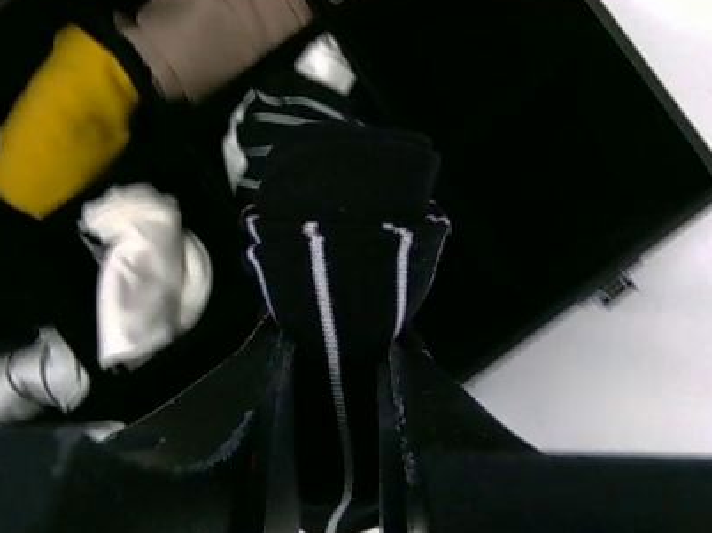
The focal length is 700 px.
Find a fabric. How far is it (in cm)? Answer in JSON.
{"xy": [66, 130], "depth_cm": 30.9}
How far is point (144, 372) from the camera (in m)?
0.299
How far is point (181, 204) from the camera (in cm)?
33.6
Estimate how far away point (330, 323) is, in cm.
11.1
